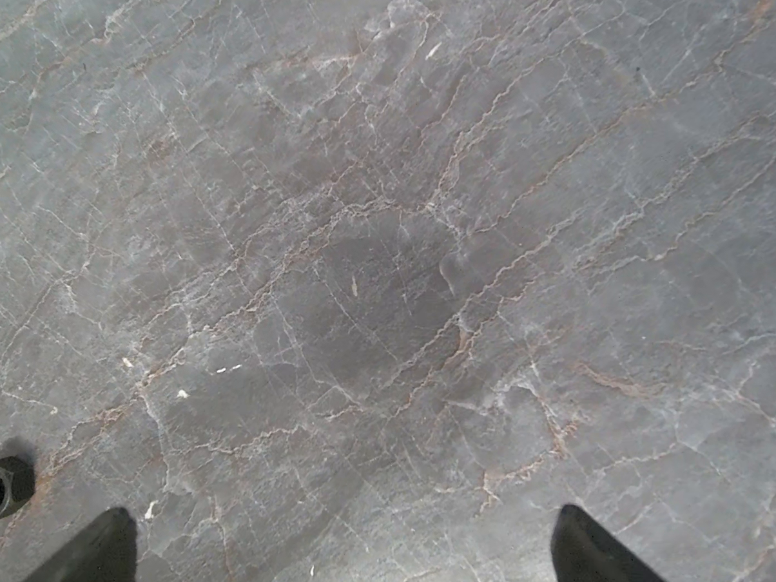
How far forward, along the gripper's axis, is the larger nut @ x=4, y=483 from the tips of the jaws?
0.076 m.
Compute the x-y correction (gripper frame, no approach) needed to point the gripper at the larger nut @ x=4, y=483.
Left: 0.149 m; down: 0.071 m.
